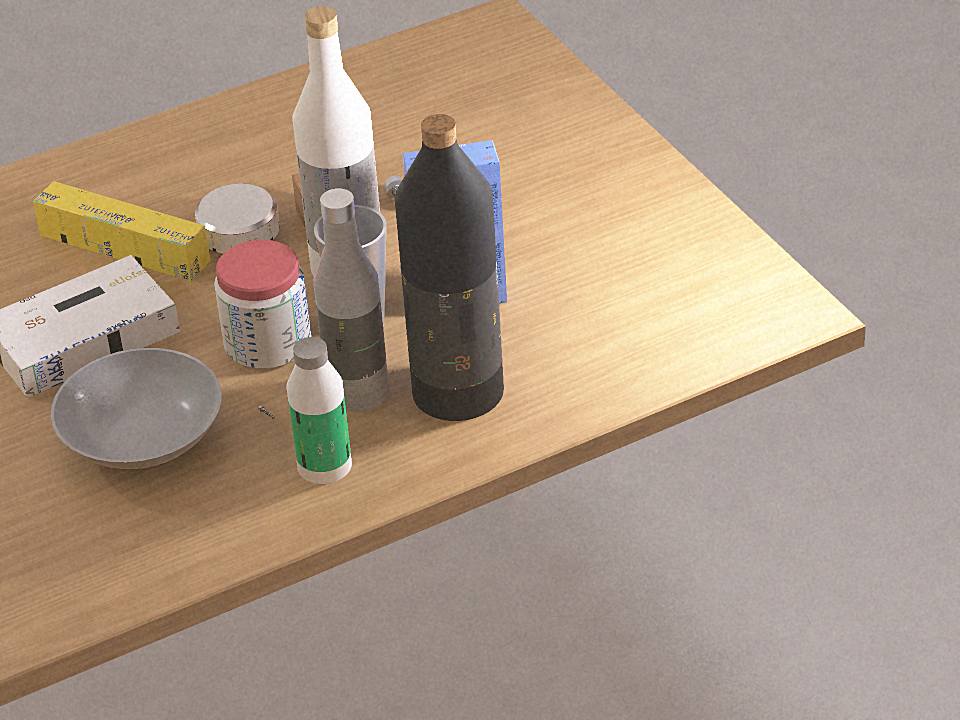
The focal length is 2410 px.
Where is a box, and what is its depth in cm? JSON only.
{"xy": [122, 230], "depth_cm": 245.3}
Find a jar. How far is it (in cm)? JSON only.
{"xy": [261, 303], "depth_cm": 228.7}
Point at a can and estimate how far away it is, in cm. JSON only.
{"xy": [237, 216], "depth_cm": 247.3}
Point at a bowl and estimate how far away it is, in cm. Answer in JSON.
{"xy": [136, 407], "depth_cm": 230.3}
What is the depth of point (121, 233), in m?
2.46
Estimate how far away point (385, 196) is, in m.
2.54
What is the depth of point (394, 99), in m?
2.68
